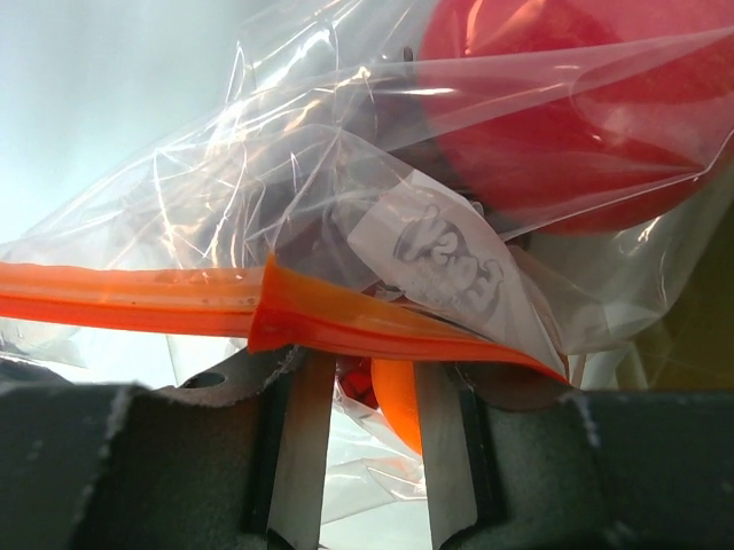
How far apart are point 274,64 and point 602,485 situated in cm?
19.0

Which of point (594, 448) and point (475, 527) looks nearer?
point (594, 448)

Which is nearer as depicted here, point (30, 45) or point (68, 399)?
point (68, 399)

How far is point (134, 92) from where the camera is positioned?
21.8 centimetres

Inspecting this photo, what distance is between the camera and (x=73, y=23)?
0.694 ft

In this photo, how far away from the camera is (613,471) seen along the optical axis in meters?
0.035

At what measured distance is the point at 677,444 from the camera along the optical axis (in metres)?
0.036

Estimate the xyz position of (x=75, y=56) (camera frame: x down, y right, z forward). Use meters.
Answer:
(-0.101, -0.137, 0.218)

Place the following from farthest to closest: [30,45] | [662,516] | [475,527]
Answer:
[30,45]
[475,527]
[662,516]

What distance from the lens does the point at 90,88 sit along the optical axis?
0.223 metres

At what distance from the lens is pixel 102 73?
0.715 feet

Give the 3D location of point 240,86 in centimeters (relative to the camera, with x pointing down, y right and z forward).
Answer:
(-7.7, -5.2, 19.3)

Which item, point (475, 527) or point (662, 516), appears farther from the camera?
point (475, 527)

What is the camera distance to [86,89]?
223 mm

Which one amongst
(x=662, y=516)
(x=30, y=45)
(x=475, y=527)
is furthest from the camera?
(x=30, y=45)

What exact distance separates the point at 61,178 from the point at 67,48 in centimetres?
6.7

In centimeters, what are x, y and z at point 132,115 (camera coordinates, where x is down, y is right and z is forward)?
(-7.5, -11.3, 22.3)

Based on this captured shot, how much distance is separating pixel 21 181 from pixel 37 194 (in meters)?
0.011

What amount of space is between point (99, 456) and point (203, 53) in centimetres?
20.6

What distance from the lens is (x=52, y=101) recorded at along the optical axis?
0.231 meters

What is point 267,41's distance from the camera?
0.187m

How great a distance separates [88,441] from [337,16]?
0.580 feet
